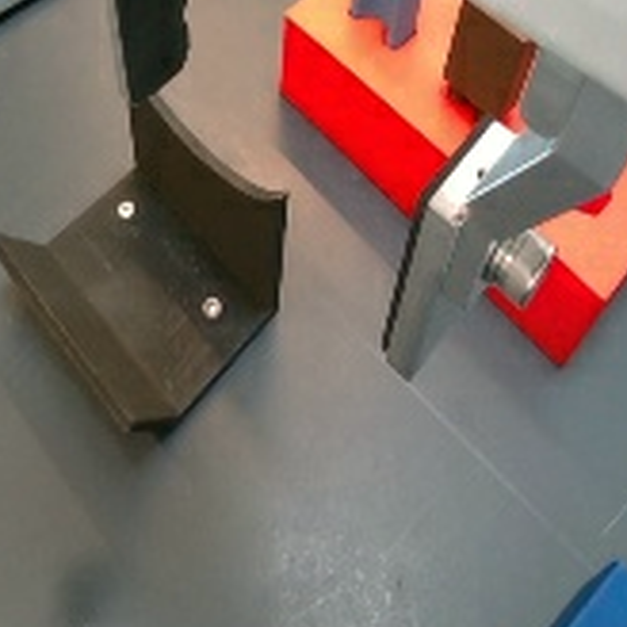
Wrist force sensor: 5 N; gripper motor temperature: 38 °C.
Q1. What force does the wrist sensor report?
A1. The wrist sensor reports a force of 5 N.

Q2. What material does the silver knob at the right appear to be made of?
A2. Metal

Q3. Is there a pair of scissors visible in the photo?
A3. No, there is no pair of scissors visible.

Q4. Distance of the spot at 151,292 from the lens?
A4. Roughly 33.2 centimetres.

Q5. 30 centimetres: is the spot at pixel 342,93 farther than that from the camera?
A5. Yes.

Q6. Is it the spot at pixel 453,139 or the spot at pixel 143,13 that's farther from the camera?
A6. The spot at pixel 453,139.

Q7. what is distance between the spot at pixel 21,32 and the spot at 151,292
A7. Roughly 22.3 centimetres.

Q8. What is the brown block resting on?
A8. The red block

